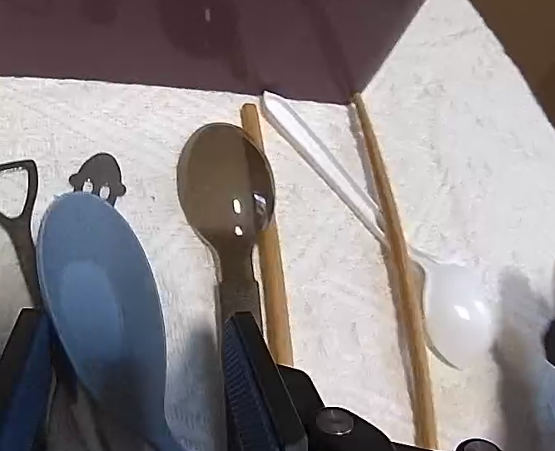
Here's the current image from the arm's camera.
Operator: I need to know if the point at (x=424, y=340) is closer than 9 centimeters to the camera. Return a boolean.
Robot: false
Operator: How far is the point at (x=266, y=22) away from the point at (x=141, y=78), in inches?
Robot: I get 2.0 inches.
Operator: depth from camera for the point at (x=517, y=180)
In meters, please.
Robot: I'd say 0.238 meters.
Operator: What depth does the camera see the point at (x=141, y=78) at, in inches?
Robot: I'd say 7.0 inches.
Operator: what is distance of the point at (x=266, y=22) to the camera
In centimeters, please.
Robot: Estimated at 16.5 centimeters.
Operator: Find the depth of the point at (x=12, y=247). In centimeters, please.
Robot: Maybe 13.3 centimeters.
